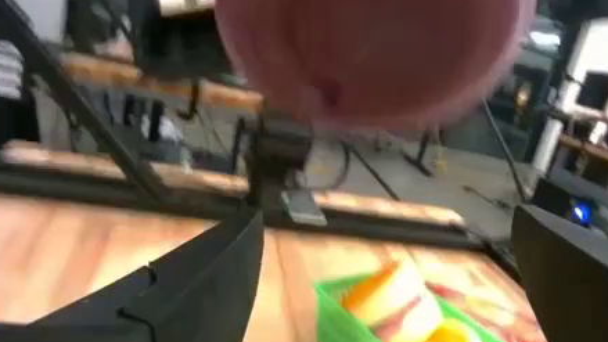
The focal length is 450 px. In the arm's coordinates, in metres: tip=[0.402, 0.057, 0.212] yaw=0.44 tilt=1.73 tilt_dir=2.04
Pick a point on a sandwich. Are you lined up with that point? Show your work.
Sandwich: pixel (399, 310)
Going straight down, the gripper lands: below the image
Offset right in the image: about 0.057 m
Offset up in the image: about 0.235 m
Image right, in the arm's axes = (cos(yaw), sin(yaw)) = (cos(0.44), sin(0.44)) = (0.905, 0.426)
Image up, in the arm's axes = (-sin(yaw), cos(yaw)) = (-0.426, 0.905)
Move = offset right * image right + offset up * image up = 0.057 * (0.905, 0.426) + 0.235 * (-0.426, 0.905) = (-0.049, 0.237) m
Goal = tip + move = (0.402, 0.057) + (-0.049, 0.237) = (0.353, 0.294) m
Length of the move = sqrt((-0.049)^2 + 0.237^2) = 0.242 m
Lined up (within 0.02 m)? 0.242 >= 0.02, so no
